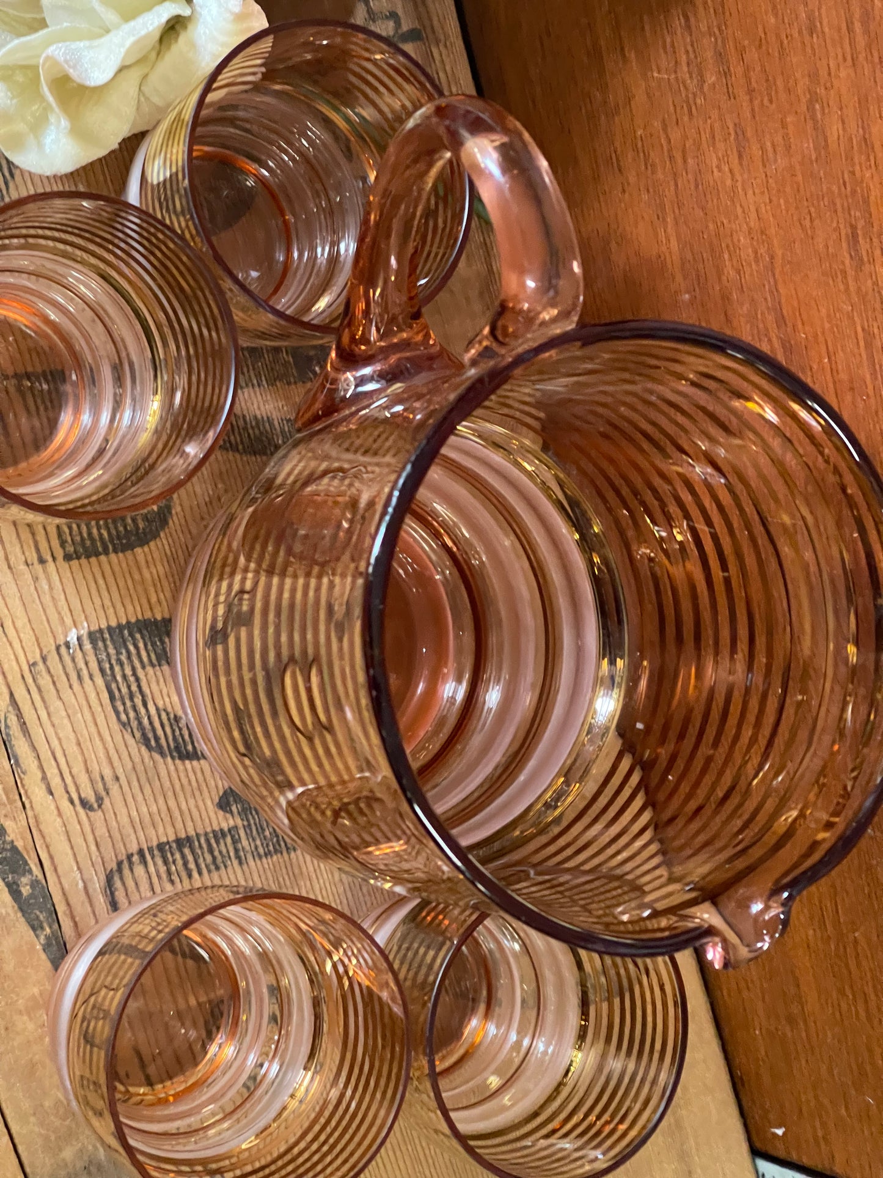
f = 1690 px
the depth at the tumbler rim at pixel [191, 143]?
From the viewpoint of this photo, the tumbler rim at pixel [191, 143] is 0.390m away.
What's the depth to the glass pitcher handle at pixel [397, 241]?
The distance between the lens and the glass pitcher handle at pixel [397, 241] is 0.334m.
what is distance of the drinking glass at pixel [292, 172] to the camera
The distance from the camera to the drinking glass at pixel [292, 172] is 0.443m.
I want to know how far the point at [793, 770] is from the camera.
From the viewpoint of this photo, the point at [793, 770] is 0.354m away.
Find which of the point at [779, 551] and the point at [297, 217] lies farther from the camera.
In terms of distance to the camera, between the point at [779, 551] and the point at [297, 217] the larger belongs to the point at [297, 217].
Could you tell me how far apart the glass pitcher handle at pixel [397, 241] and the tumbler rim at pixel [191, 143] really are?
The distance of the glass pitcher handle at pixel [397, 241] from the tumbler rim at pixel [191, 143] is about 0.082m.
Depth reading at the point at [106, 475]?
The camera is separated from the point at [106, 475] by 0.403m.
